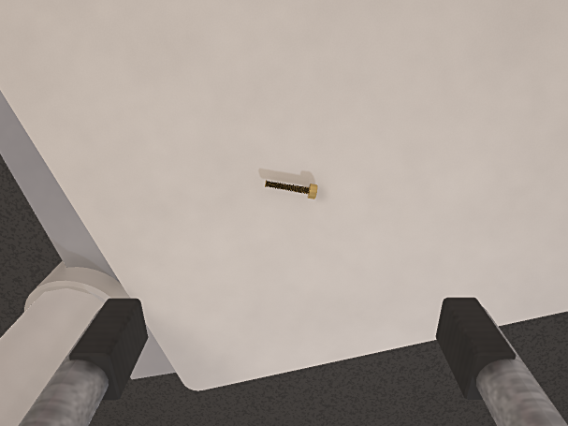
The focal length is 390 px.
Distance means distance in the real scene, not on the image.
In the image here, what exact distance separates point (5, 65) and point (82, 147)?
0.069 m

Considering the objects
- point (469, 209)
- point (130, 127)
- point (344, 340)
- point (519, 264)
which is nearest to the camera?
point (130, 127)

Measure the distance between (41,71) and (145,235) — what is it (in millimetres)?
137

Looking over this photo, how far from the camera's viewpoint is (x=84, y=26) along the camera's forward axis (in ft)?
0.830

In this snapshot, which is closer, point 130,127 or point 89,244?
point 130,127

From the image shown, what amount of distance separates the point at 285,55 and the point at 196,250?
0.555 ft

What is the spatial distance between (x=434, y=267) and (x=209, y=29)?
0.828ft

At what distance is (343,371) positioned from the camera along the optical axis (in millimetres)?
1239

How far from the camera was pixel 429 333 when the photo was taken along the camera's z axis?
36.0 cm

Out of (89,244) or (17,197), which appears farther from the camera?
(17,197)

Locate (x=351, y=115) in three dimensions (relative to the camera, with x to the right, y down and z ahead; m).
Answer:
(0.048, -0.069, 0.273)

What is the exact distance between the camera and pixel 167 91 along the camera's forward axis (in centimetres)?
27.0

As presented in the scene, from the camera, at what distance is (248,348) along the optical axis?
37.4 cm

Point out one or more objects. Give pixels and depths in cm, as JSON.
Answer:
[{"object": "bolt", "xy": [301, 189], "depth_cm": 29.1}]

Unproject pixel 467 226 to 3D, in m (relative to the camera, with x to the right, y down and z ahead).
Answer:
(0.147, 0.011, 0.310)

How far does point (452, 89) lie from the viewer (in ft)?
0.865

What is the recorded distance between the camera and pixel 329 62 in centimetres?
25.8

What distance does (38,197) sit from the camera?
1.022 ft
